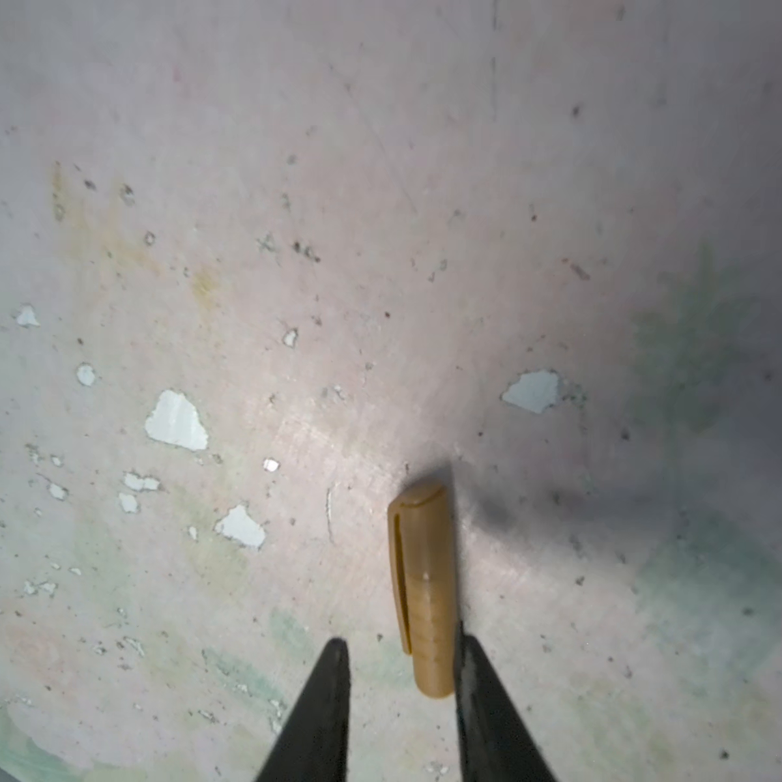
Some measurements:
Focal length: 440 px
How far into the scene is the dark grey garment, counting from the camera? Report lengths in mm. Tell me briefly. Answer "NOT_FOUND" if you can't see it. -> NOT_FOUND
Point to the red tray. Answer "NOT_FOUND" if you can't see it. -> NOT_FOUND
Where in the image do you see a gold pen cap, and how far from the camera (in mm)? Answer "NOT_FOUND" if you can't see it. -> column 423, row 575, 110 millimeters
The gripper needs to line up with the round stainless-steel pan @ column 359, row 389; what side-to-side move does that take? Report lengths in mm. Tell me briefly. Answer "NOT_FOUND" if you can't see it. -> NOT_FOUND
